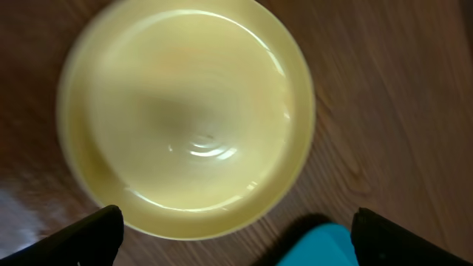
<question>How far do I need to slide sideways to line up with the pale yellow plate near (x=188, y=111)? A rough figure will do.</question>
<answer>For the pale yellow plate near (x=188, y=111): 4cm to the left.</answer>
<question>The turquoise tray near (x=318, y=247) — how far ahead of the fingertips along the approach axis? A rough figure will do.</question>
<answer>Close to 11cm.</answer>
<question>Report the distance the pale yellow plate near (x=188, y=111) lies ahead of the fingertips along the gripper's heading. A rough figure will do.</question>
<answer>I'd say 11cm.</answer>
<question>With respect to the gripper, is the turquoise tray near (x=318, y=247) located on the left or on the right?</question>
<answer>Right, no doubt.</answer>
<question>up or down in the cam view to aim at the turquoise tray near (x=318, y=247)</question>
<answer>Camera frame says down.</answer>
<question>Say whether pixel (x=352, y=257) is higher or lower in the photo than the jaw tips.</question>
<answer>In the photo, pixel (x=352, y=257) appears lower than the jaw tips.</answer>
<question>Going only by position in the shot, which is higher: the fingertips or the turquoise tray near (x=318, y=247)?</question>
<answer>The fingertips are higher in the shot.</answer>
